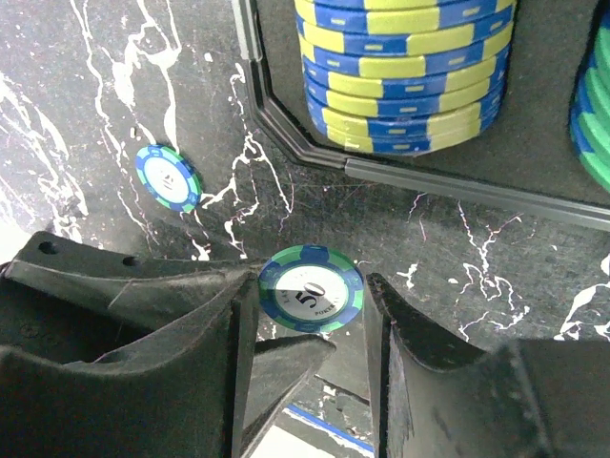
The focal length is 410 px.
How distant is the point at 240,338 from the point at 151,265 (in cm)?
9.2

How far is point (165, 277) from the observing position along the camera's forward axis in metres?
0.174

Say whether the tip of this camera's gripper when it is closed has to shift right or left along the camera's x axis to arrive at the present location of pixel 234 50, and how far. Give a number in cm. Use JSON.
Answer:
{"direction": "left", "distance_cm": 2.8}

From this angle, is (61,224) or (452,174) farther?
(61,224)

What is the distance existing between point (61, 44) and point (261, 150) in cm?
11.3

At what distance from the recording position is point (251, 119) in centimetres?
17.5

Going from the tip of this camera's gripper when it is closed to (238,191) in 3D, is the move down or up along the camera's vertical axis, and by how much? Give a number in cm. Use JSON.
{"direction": "up", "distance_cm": 3.8}

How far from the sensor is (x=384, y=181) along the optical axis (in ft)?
0.315

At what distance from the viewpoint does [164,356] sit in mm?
75

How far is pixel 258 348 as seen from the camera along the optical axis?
0.146m

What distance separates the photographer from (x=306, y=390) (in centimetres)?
32.0

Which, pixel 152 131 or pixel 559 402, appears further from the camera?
pixel 152 131

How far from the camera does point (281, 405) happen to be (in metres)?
0.158

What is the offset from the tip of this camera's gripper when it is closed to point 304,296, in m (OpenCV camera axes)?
(-0.002, 0.005, 0.001)

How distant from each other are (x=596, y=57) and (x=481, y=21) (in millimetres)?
20

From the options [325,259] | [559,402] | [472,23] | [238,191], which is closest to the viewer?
[559,402]

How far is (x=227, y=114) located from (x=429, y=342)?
0.135m

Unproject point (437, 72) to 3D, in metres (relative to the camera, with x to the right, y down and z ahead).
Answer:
(0.021, -0.025, 0.063)

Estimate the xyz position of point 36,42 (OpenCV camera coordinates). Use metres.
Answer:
(-0.132, -0.092, 0.212)

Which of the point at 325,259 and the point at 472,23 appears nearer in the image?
the point at 472,23

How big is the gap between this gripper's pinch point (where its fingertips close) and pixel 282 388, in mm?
42

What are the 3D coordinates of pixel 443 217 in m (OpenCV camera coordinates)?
(0.054, -0.005, 0.157)

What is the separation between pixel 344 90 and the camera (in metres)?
0.070

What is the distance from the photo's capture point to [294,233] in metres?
0.206

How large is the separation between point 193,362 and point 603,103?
8.0 cm

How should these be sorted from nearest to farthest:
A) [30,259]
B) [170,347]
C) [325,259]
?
1. [170,347]
2. [325,259]
3. [30,259]

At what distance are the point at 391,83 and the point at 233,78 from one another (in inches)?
4.51
